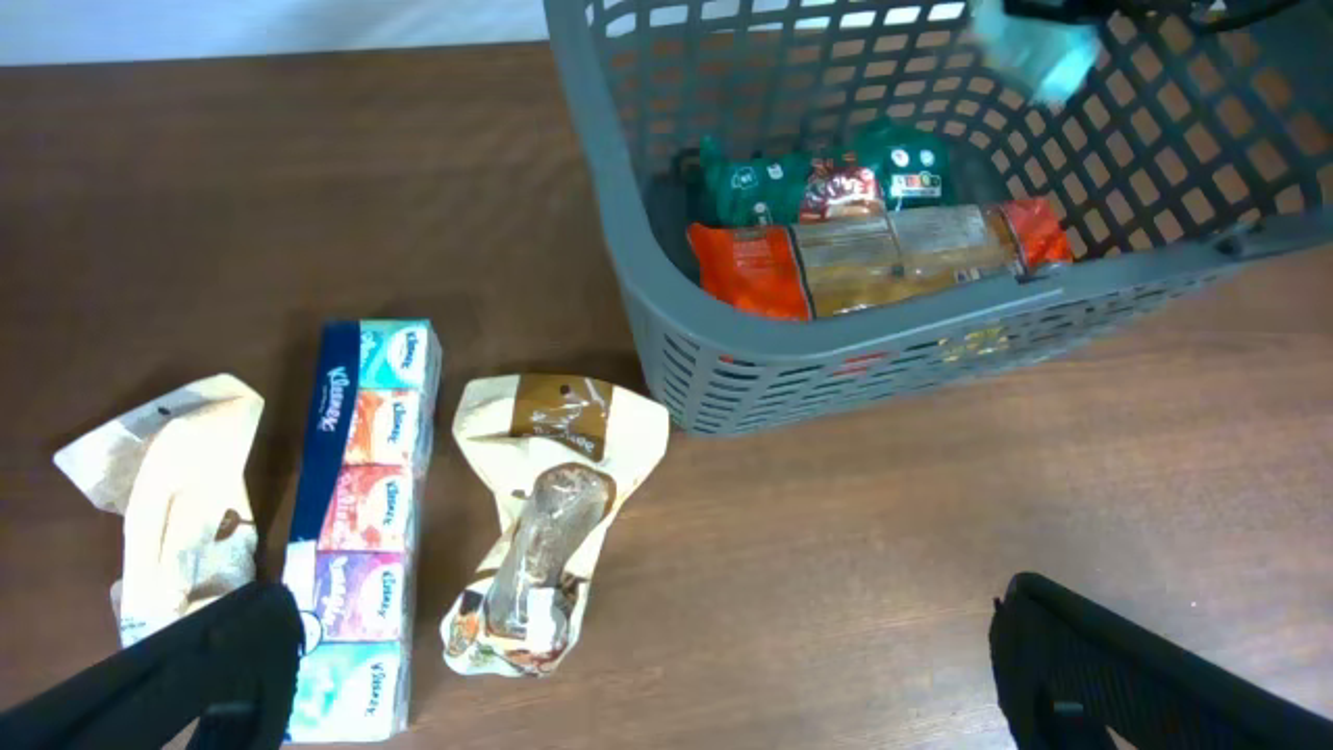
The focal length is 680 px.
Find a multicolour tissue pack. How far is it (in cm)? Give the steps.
Location: (357, 501)
Edges: (291, 524), (417, 536)
Span in the image = √((417 − 291)² + (536 − 524)²) = 127 px
Real span ≈ 7.6 cm
Depth = focal length × real span / span in the image = 680 × 7.6 / 127 = 40.7 cm
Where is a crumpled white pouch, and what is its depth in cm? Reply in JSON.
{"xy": [157, 490], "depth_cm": 41.6}
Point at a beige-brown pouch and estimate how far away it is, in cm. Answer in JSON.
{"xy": [544, 511], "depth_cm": 44.8}
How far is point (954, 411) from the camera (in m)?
0.554
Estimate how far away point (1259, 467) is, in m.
0.561
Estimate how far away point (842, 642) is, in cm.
47.7
